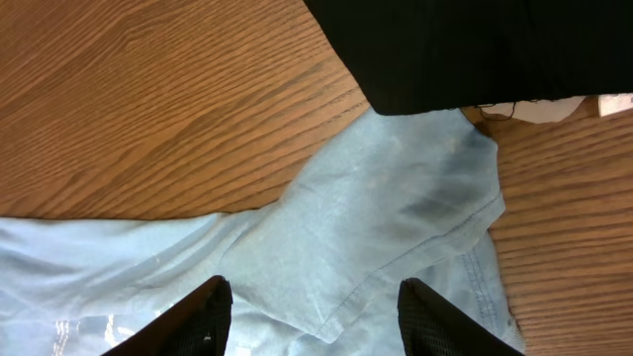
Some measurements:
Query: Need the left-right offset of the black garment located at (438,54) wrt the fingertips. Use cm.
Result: Right by 4.0 cm.
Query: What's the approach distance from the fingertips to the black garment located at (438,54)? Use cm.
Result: 3.8 cm.
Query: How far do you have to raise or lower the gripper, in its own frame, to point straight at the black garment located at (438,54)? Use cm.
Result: Up by 6.4 cm.
